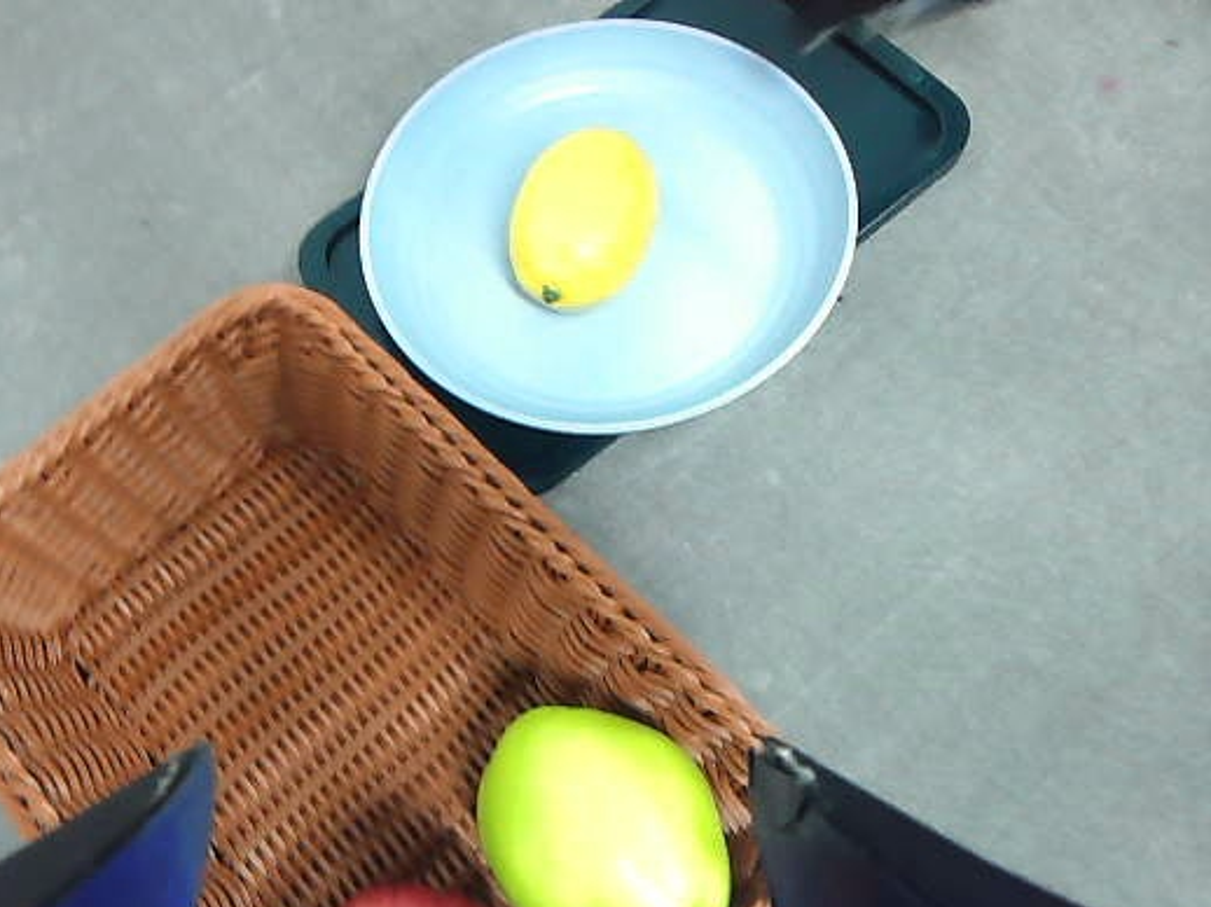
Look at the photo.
From the lens, the light-blue plate at x=735, y=286 is about 45 cm away.
Edge to edge, the lemon at x=585, y=211 spans 6 cm.
